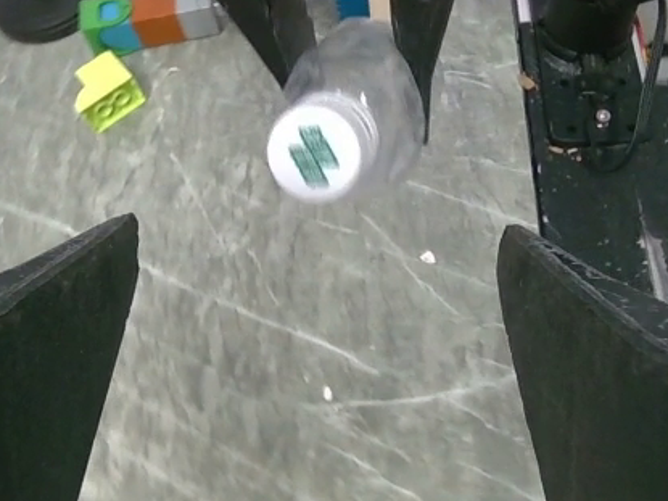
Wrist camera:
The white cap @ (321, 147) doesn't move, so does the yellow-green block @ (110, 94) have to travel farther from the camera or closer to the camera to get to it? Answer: Closer
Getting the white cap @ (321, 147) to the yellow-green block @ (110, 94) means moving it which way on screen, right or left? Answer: Left
